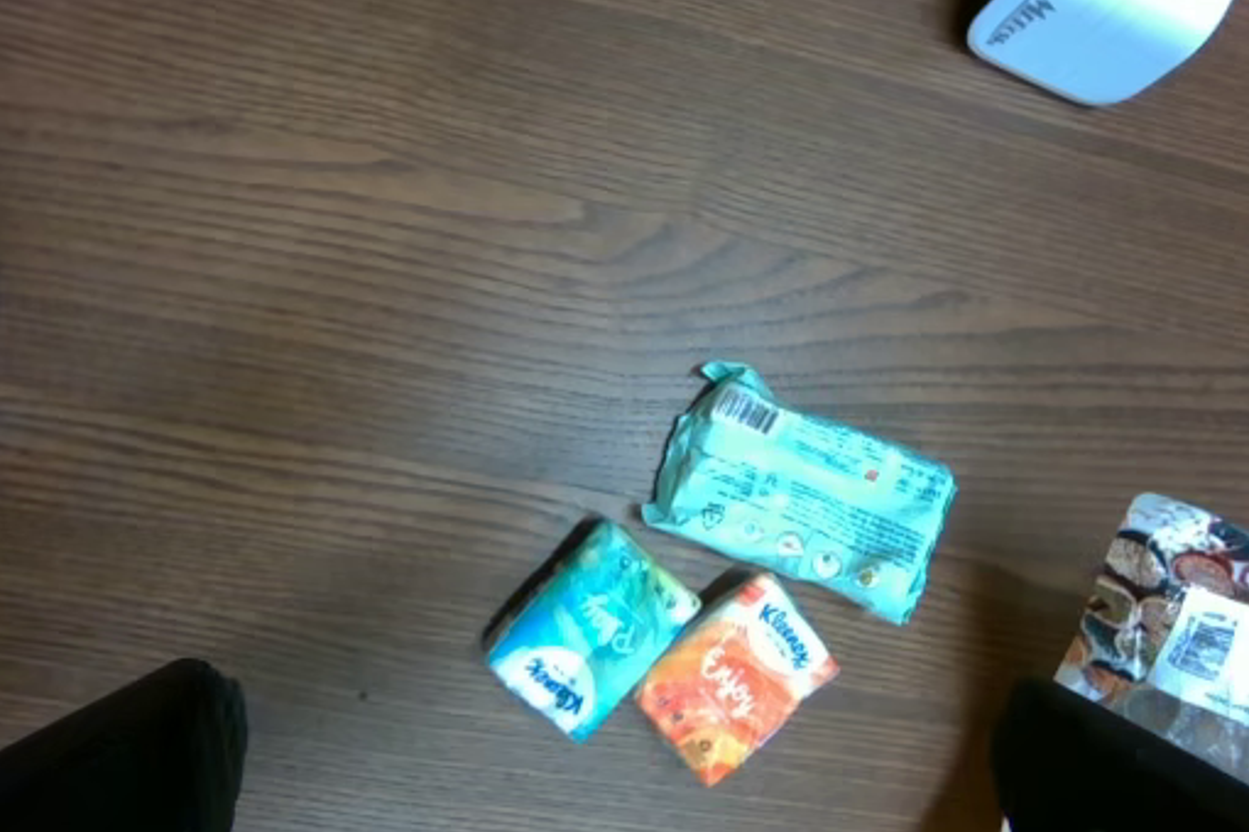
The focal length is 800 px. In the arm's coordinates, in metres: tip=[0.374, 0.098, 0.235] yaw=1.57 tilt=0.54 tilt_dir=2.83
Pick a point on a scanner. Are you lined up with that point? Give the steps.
Scanner: pixel (1098, 30)
Going straight down, the gripper lands at: (502, 538)
Offset right in the image ≈ 0.247 m
Offset up in the image ≈ 0.221 m
Image right, in the arm's axes = (cos(yaw), sin(yaw)) = (cos(1.57), sin(1.57)) = (0.001, 1.000)
Image up, in the arm's axes = (-sin(yaw), cos(yaw)) = (-1.000, 0.001)
Move = offset right × image right + offset up × image up = 0.247 × (0.001, 1.000) + 0.221 × (-1.000, 0.001) = (-0.221, 0.247) m
Goal = tip + move = (0.374, 0.098) + (-0.221, 0.247) = (0.153, 0.345) m
Distance to move = √((-0.221)² + 0.247²) = 0.331 m
Lined up (within 0.02 m)? 0.331 ≥ 0.02, so no
